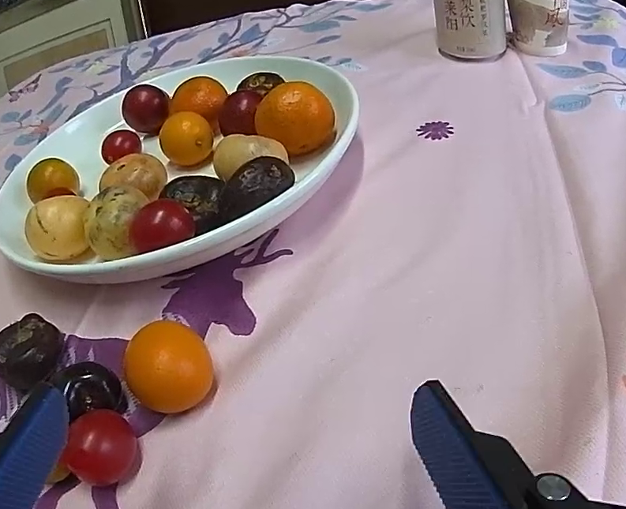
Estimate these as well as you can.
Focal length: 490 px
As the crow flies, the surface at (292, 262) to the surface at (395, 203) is 6.8 centimetres.
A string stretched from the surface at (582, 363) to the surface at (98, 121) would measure 38.5 centimetres.
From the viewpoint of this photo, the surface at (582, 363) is 17.5 centimetres away.
